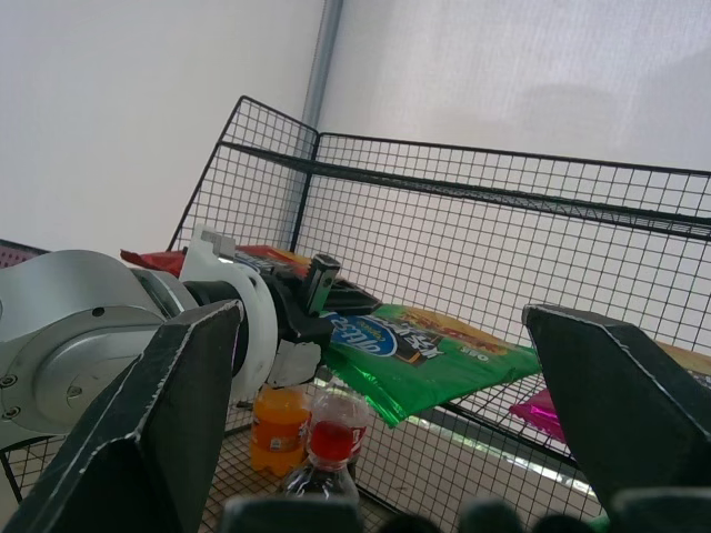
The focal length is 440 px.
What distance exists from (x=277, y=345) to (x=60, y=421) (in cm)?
9.1

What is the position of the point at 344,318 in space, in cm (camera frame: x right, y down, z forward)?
(-0.4, 3.5, 28.4)

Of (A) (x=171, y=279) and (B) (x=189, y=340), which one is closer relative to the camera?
(B) (x=189, y=340)

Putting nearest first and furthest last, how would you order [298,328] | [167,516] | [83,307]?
[167,516] → [83,307] → [298,328]

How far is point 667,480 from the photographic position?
6.3cm

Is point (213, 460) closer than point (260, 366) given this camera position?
Yes

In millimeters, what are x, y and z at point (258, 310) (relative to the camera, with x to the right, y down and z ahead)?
(-43, 21, 201)

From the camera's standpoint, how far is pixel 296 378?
231mm

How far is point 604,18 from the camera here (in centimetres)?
59.6

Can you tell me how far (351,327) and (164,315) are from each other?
123 millimetres

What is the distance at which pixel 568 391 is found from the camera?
86 mm

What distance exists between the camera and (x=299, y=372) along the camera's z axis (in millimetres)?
231

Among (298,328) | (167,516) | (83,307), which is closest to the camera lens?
(167,516)

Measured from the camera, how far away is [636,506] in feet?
0.198

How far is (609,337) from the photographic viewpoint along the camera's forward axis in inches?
2.94

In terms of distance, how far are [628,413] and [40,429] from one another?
19.3 centimetres

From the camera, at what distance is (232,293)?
0.209 metres

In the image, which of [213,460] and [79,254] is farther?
[79,254]

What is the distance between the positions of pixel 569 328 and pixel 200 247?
192 millimetres

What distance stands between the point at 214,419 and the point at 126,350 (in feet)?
0.338

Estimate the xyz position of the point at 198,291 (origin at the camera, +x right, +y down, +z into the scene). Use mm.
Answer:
(-71, 13, 203)

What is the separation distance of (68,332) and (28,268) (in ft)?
0.122

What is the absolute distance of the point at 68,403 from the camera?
0.164 meters
